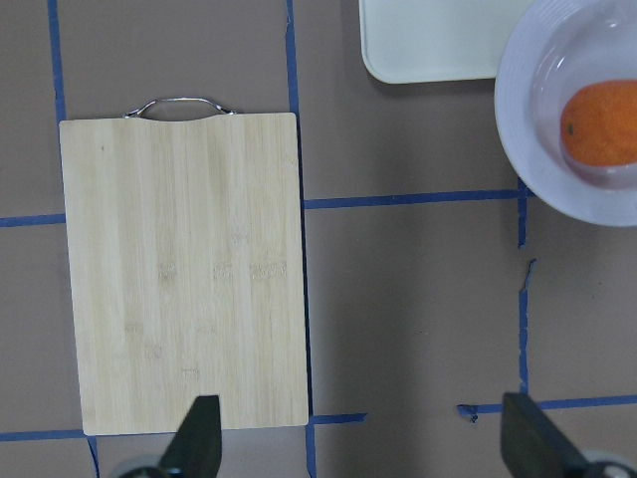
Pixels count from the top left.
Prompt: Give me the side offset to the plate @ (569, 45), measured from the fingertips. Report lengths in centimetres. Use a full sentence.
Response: I need to move sideways to line up with the plate @ (569, 45), and the move is 20.0 cm right.

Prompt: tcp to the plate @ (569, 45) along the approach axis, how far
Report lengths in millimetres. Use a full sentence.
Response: The fingertips would come level with the plate @ (569, 45) after a forward move of 263 mm.

